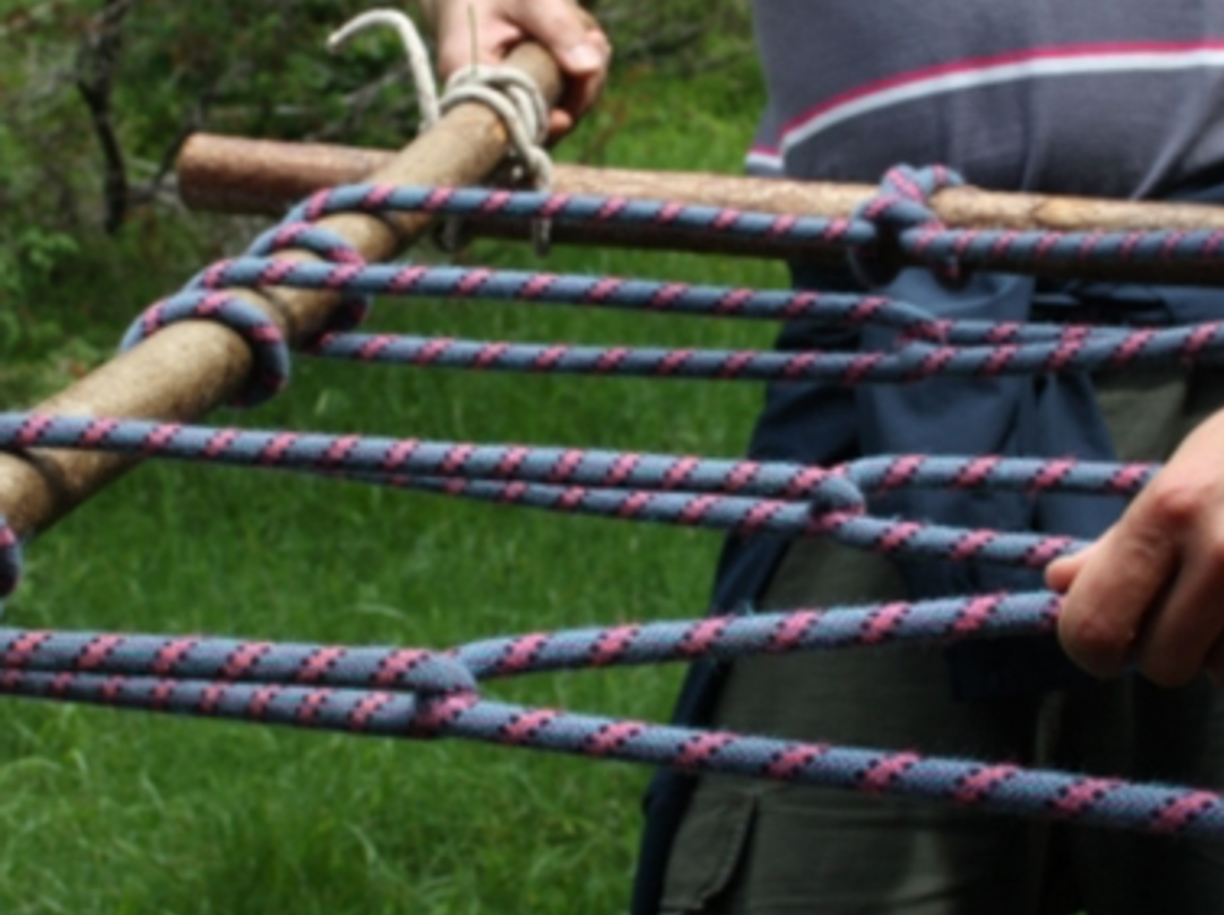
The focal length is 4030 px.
| the rope knot at (238, 322) width estimate | 6cm. |
